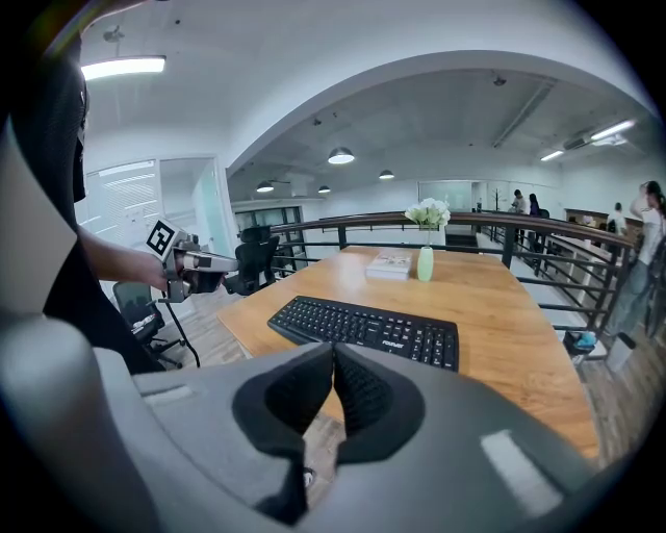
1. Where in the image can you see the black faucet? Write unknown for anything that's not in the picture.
unknown
